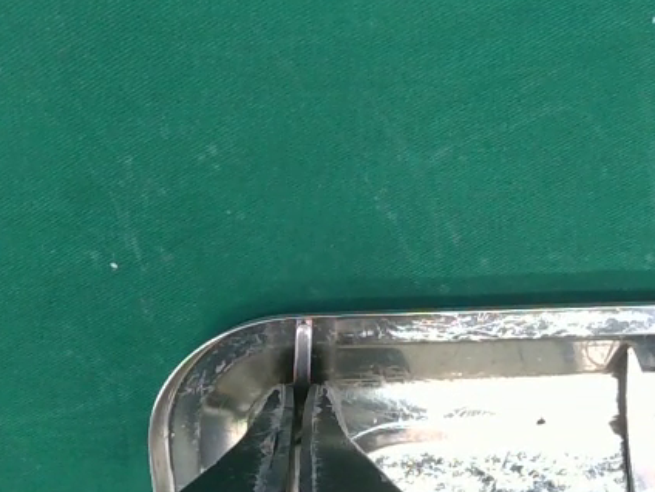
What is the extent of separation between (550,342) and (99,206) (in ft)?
0.366

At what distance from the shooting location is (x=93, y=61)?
0.438 ft

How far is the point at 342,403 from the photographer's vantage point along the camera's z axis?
5.87 inches

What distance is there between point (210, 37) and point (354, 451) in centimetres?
9.1

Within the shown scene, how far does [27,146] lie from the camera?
0.137 meters

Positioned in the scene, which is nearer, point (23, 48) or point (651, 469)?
point (23, 48)

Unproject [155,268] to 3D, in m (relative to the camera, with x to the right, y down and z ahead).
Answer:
(-0.041, 0.005, 0.143)

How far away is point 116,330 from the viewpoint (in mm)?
146

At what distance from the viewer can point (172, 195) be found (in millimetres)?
139

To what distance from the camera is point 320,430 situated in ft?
0.355

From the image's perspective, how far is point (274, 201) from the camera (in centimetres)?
14.0

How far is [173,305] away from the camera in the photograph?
0.145m

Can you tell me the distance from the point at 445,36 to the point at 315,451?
0.091 meters

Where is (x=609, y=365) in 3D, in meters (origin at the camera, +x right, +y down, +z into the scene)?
(0.071, 0.030, 0.147)

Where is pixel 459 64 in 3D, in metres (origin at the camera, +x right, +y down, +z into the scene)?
(0.029, -0.039, 0.134)

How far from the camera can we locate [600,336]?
0.473ft

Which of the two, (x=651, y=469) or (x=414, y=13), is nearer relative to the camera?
(x=414, y=13)

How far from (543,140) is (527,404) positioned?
0.065 m

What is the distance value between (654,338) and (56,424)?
0.498 ft
